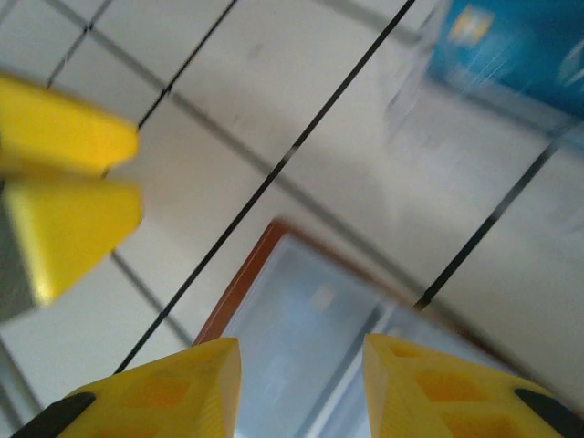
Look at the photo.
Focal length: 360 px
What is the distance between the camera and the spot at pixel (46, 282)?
around 3.7 inches
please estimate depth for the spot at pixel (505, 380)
around 2.6 inches
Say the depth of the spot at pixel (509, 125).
around 6.4 inches
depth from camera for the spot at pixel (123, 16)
around 10.2 inches
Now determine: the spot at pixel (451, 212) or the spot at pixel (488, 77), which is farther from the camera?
the spot at pixel (451, 212)
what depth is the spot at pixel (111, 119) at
around 6.7 inches
